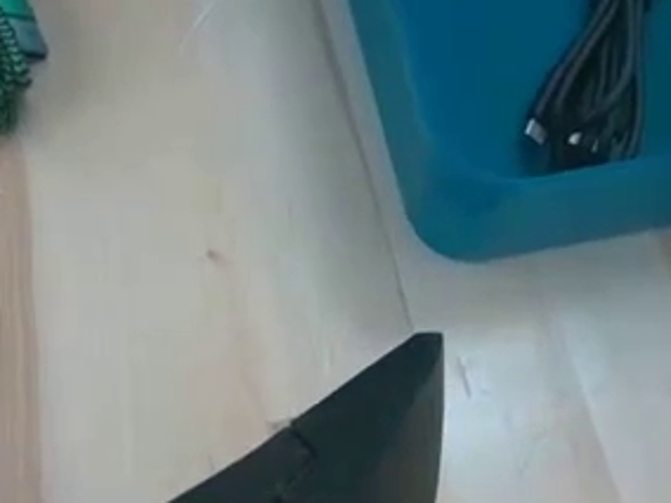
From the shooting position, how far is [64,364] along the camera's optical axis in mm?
216

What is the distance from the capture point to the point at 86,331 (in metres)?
0.219

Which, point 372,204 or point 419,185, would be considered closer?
point 419,185

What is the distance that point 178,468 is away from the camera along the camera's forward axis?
207 mm

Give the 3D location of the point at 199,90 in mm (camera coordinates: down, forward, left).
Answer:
(-50, 251, 41)

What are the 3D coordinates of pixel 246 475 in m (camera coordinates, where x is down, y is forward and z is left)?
(0.019, 0.069, 0.007)

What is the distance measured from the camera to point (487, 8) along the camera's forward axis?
0.272 m

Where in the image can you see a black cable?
[606,24]

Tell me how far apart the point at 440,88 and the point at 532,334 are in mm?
89

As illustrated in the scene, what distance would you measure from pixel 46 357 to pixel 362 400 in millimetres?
153

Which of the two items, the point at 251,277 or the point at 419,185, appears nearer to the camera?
the point at 419,185

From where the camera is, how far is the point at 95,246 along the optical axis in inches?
9.01

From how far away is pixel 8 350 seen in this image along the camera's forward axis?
8.51 inches

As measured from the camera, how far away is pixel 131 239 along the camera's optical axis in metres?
0.230

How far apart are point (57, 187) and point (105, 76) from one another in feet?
0.129

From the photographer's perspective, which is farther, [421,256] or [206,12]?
[206,12]

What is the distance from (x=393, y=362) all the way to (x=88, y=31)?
0.653 feet

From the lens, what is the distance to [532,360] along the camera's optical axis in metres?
0.223
